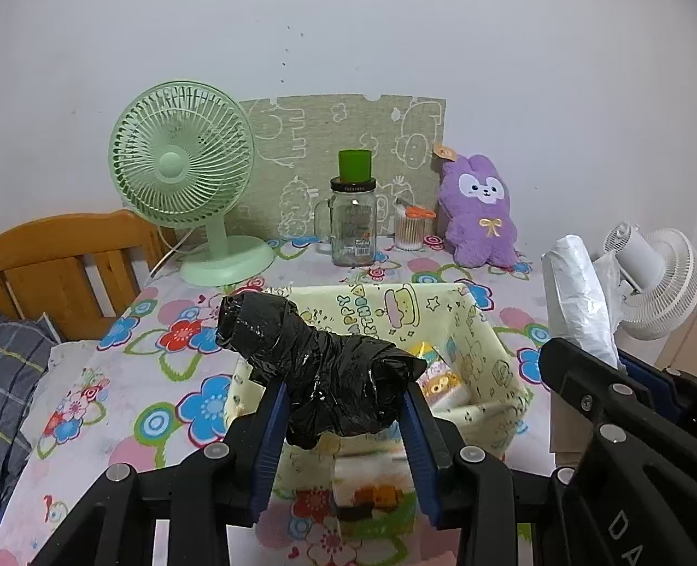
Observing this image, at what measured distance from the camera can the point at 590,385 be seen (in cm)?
8.2

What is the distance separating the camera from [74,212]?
1.976ft

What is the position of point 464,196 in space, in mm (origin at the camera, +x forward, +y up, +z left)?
(555, 154, -204)

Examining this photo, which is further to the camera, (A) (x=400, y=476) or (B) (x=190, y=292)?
(B) (x=190, y=292)

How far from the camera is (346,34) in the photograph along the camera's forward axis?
0.492m

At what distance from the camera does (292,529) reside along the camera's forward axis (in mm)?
200

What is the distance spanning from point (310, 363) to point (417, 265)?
469 millimetres

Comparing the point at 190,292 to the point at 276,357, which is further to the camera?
the point at 190,292

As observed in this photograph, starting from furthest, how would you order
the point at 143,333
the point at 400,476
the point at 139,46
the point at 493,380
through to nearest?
the point at 139,46, the point at 143,333, the point at 493,380, the point at 400,476

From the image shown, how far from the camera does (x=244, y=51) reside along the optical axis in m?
0.495

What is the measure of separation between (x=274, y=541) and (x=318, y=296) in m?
0.215

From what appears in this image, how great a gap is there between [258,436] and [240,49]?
654mm

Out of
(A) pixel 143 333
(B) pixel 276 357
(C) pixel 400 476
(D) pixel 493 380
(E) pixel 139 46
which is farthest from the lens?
(E) pixel 139 46

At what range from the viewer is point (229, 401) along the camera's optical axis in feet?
0.633

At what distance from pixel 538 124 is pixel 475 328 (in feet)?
1.865

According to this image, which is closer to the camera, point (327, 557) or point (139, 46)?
point (327, 557)

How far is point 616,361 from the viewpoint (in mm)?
90

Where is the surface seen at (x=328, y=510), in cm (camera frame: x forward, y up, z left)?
(21.6, -17.5, 1.4)

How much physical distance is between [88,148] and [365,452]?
798 mm

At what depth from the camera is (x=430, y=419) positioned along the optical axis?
0.093 metres

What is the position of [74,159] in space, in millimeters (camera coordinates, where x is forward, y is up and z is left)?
(544, 298, 625)

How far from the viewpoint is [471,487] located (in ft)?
0.217

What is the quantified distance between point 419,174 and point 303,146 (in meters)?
0.231
